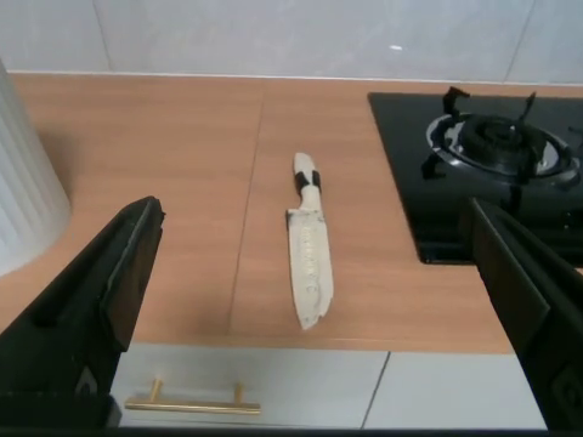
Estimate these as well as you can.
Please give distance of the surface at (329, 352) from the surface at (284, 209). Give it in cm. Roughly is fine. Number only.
18

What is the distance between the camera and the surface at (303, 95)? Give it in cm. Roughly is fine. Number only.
70

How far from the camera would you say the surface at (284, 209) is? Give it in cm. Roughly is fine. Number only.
47

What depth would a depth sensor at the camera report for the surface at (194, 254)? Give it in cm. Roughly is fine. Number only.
41

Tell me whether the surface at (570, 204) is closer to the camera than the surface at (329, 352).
no

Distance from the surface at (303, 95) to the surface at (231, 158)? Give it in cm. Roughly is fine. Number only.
23

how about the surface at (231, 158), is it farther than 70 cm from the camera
no

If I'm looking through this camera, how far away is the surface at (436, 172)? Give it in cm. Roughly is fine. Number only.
53

